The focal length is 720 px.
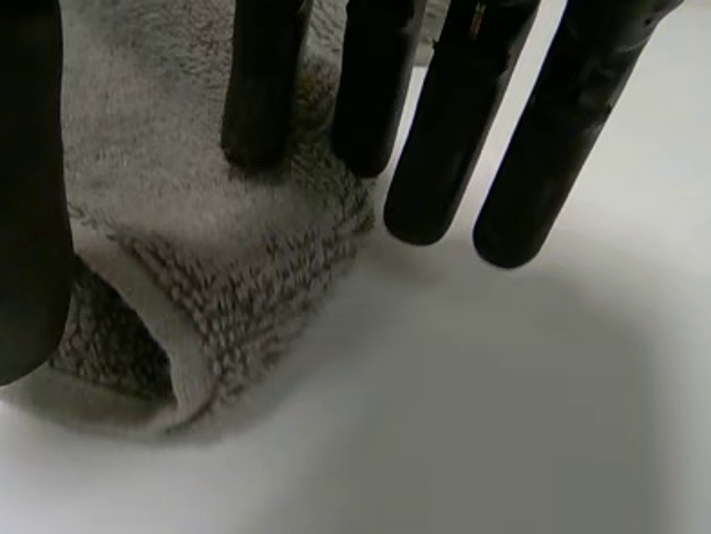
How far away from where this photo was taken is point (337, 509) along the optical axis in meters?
0.213

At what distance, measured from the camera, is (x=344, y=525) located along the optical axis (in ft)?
0.689

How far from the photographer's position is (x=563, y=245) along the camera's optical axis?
308mm

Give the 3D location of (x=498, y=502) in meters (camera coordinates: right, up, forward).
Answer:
(0.043, -0.072, 0.220)

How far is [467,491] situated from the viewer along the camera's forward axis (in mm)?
222

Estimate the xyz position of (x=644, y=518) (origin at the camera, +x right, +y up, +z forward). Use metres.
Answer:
(0.087, -0.076, 0.220)

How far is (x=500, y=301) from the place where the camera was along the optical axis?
0.281m

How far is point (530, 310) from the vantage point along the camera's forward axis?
27.9 cm

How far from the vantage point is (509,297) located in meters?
0.283

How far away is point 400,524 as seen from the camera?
212mm

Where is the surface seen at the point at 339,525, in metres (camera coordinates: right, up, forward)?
(-0.005, -0.077, 0.210)

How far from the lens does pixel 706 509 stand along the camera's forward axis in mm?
224
